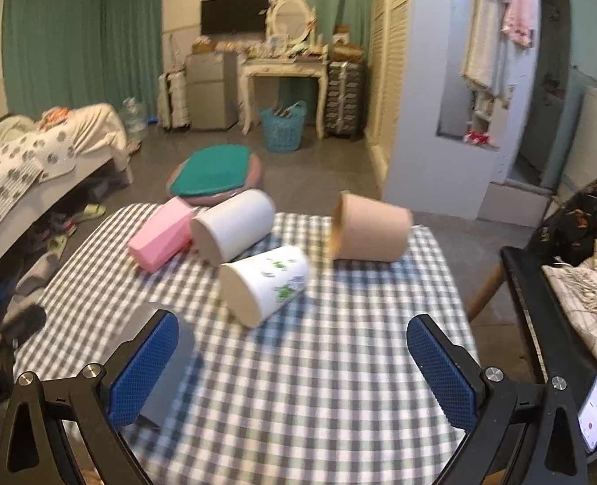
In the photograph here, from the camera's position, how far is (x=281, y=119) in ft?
5.980

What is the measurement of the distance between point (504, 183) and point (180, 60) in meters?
3.218

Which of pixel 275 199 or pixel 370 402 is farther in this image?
pixel 275 199

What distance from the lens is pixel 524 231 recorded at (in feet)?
4.441

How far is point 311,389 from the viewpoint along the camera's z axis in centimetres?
22.3

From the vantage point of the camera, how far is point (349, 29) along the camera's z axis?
6.481ft

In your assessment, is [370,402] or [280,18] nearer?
[370,402]

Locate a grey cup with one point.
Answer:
(174, 362)

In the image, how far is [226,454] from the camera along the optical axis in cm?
16.8

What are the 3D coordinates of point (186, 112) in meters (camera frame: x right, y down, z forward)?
(-1.131, -1.305, 2.388)

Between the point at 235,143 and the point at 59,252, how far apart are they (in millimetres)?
1639

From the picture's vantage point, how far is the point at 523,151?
69.20 inches

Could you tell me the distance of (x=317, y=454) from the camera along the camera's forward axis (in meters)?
0.174

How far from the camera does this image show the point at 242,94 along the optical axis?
7.278 ft

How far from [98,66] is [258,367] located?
13.073ft

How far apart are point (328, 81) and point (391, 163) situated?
1.226 m

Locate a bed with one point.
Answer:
(27, 167)

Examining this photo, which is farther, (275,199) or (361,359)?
(275,199)

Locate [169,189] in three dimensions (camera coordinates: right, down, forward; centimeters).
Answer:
(-30.9, -12.5, 60.1)

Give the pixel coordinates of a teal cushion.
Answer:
(214, 175)
